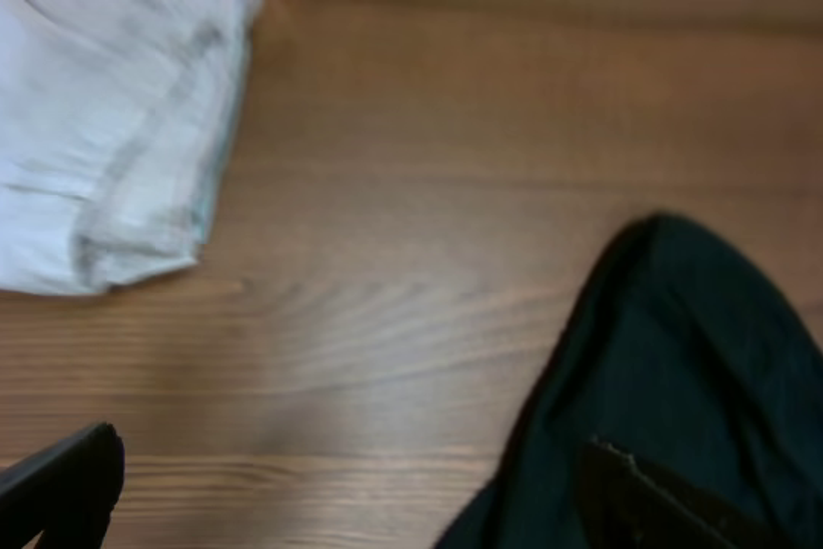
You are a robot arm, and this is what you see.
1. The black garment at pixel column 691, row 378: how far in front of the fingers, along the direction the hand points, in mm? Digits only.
234
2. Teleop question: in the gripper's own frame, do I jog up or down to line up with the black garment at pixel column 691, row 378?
down
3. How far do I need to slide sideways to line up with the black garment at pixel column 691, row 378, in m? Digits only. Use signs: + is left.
-0.261
